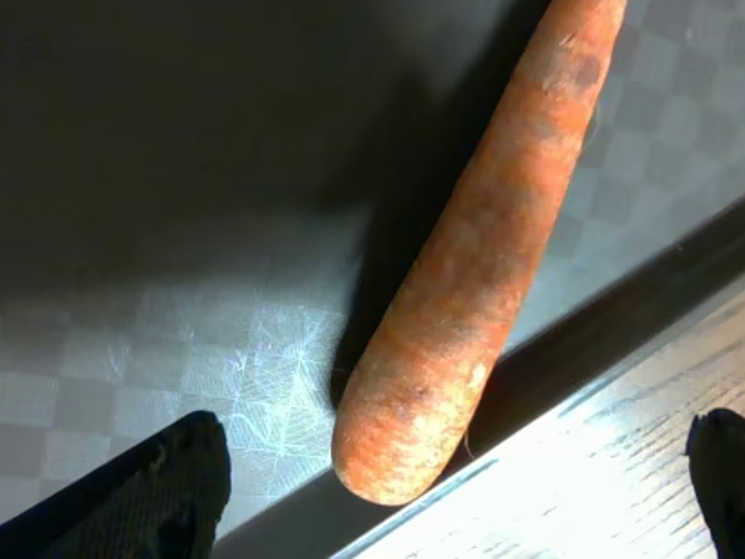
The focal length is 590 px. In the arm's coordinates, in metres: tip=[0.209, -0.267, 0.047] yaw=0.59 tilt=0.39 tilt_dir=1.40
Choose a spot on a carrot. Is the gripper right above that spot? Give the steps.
Carrot: pixel (422, 371)
Spot straight below the gripper: (416, 378)
Gap right in the image ≈ 0.001 m
Gap up in the image ≈ 0.002 m
Image right, in the arm's axes = (cos(yaw), sin(yaw)) = (cos(0.59), sin(0.59)) = (0.831, 0.556)
Image up, in the arm's axes = (-sin(yaw), cos(yaw)) = (-0.556, 0.831)
Move = gap right · image right + gap up · image up = 0.001 · (0.831, 0.556) + 0.002 · (-0.556, 0.831) = (0.000, 0.002) m
Target = tip + move = (0.209, -0.267) + (0.000, 0.002) = (0.209, -0.265) m
Distance to move = √(0.000² + 0.002²) = 0.002 m
Lined up (within 0.02 m)? 0.002 < 0.02, so yes
